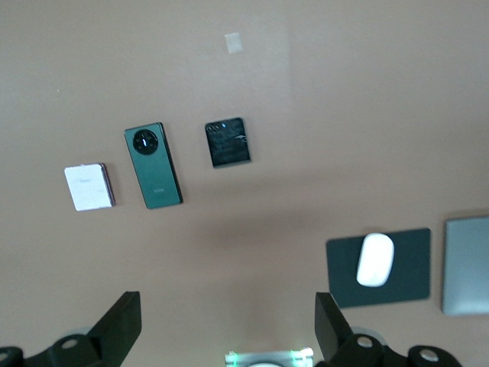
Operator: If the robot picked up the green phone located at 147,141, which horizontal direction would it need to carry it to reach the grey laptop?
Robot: Right
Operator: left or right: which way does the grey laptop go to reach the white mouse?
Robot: Left
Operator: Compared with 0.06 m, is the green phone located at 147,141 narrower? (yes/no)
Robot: No
